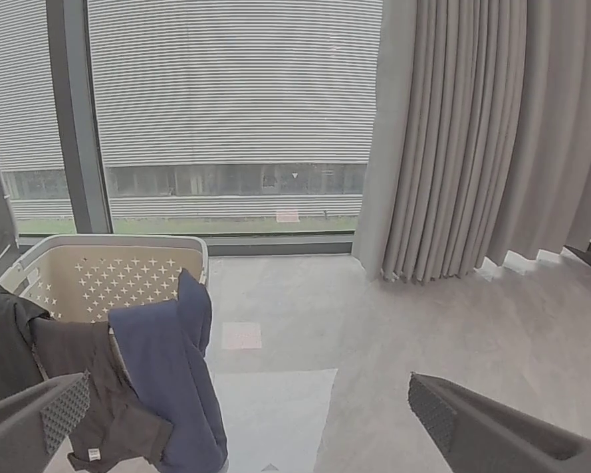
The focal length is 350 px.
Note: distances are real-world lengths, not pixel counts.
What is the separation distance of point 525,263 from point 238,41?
1.421 metres

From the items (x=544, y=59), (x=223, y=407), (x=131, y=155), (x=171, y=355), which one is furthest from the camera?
(x=131, y=155)

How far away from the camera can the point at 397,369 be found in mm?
856

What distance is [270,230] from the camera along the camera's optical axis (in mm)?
1384

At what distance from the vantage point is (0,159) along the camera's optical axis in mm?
1058

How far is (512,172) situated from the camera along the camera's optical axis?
3.674 ft

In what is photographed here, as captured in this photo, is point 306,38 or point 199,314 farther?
point 306,38

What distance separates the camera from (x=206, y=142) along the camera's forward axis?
1.181m

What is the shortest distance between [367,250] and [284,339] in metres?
0.435

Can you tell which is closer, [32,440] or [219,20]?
[32,440]

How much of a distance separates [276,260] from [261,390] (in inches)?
23.34

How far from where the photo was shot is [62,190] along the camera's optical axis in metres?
1.156

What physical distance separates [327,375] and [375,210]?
53.7 cm

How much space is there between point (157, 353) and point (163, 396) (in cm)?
8.1

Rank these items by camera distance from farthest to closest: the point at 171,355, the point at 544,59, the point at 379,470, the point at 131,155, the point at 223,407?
the point at 131,155 > the point at 544,59 > the point at 223,407 > the point at 379,470 > the point at 171,355

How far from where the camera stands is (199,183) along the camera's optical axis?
125.3 centimetres

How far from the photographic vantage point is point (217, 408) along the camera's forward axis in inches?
21.44

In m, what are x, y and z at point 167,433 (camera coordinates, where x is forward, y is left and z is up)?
(0.497, 0.195, -0.324)

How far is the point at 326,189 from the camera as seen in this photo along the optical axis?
4.388 ft

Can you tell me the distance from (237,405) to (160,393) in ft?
0.980

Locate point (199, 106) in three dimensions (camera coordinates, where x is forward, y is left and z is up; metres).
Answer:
(1.117, 0.326, 0.452)

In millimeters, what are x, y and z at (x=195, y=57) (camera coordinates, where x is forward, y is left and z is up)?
(1032, 325, 602)

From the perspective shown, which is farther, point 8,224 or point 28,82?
point 28,82
